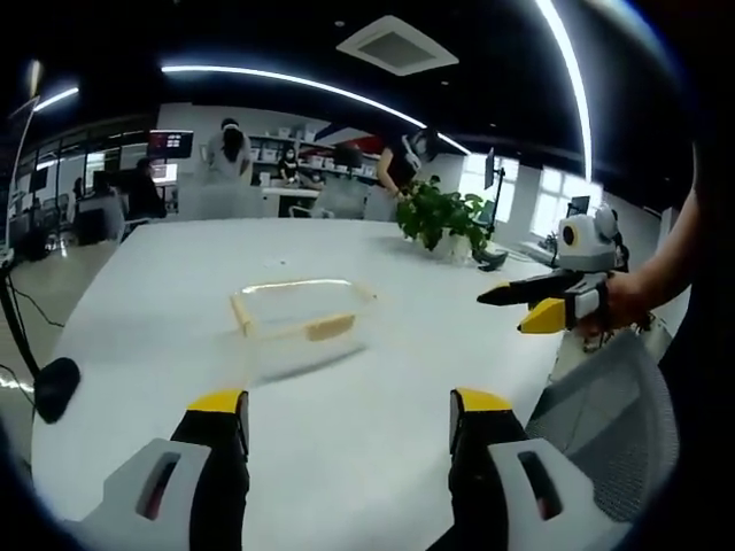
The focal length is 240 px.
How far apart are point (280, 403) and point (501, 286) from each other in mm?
296

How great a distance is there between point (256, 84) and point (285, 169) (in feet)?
6.66

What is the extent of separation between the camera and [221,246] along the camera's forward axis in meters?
0.63

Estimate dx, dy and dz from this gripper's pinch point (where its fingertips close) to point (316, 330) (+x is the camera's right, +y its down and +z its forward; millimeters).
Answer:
(-45, 4, 126)

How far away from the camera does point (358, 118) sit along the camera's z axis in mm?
4962

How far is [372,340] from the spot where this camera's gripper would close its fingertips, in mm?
242

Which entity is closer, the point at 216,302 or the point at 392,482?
the point at 392,482

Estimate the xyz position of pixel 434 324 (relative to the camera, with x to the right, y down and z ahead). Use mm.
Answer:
(137, 86, 439)

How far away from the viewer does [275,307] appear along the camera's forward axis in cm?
38.5

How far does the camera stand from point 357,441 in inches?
7.76

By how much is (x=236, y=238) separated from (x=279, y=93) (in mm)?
5004

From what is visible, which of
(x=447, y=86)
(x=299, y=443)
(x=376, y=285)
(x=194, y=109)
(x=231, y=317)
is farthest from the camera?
(x=194, y=109)

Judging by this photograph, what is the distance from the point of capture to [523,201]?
15.782ft

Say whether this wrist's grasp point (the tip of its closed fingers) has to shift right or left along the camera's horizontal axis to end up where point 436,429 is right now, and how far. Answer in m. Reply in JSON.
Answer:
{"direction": "right", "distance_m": 0.085}

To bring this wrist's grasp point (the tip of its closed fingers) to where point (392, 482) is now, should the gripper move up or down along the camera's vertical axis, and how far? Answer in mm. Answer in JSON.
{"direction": "down", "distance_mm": 129}

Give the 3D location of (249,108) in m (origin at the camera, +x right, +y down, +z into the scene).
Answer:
(-2.510, -3.824, 4.034)

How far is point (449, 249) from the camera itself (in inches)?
34.02

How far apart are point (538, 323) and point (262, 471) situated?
0.26 metres

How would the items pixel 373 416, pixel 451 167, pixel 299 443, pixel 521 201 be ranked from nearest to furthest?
pixel 299 443 → pixel 373 416 → pixel 521 201 → pixel 451 167

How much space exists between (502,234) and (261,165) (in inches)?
234.90

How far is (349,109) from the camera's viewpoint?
178.20 inches

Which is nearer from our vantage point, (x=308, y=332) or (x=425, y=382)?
(x=308, y=332)

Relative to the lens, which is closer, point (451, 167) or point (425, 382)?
point (425, 382)

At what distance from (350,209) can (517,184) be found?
185.47 inches

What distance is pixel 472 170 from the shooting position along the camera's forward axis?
5.35m

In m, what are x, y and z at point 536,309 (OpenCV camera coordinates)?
(0.146, 0.025, 0.163)

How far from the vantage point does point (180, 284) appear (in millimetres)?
393
